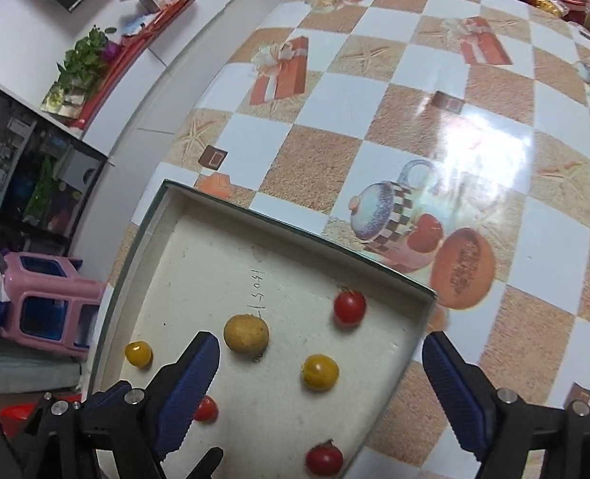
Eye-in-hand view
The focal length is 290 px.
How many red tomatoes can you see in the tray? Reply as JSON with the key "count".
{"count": 3}
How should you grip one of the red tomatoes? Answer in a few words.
Gently, without squeezing hard
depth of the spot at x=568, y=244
13.4 centimetres.
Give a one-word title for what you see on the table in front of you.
Tray
